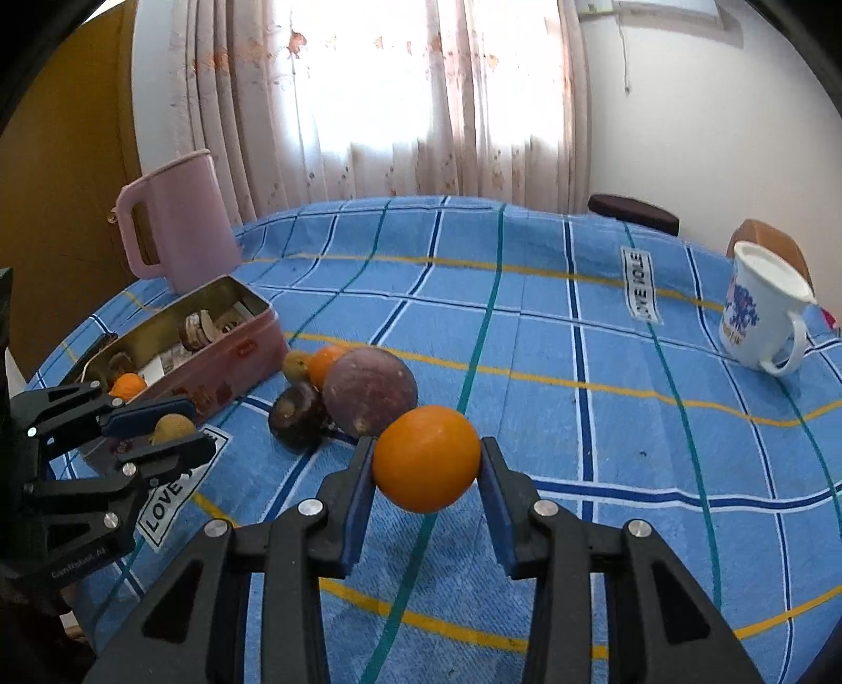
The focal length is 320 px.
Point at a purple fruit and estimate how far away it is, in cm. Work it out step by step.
Position in the image: (369, 388)
Endpoints: (331, 417), (403, 362)
Apparent size = sqrt((403 - 331)^2 + (417 - 362)^2) = 91 px
True size: about 4.6 cm
Depth = focal length * true size / apparent size = 320 * 4.6 / 91 = 16.2 cm
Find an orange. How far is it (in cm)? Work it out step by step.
Position in the image: (425, 461)
Endpoints: (387, 497), (466, 419)
Apparent size = sqrt((466 - 387)^2 + (497 - 419)^2) = 111 px
True size: about 3.7 cm
Depth = focal length * true size / apparent size = 320 * 3.7 / 111 = 10.7 cm
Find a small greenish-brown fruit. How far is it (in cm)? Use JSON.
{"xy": [173, 426], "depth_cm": 12.0}
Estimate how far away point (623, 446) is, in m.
0.15
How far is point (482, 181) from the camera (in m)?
1.41
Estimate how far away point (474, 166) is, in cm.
131.1
